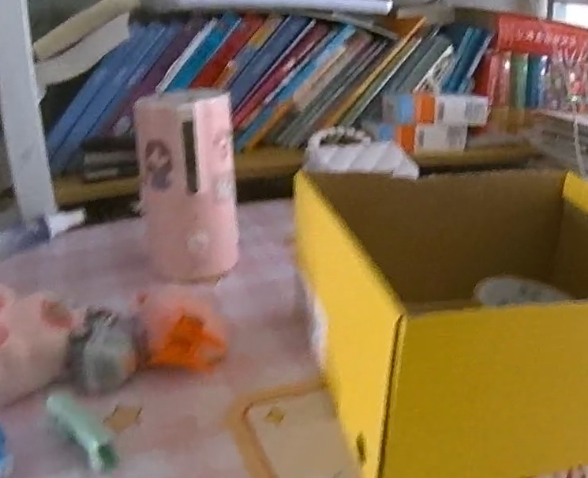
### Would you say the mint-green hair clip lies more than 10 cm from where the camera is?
Yes.

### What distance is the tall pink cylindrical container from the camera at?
49.1 cm.

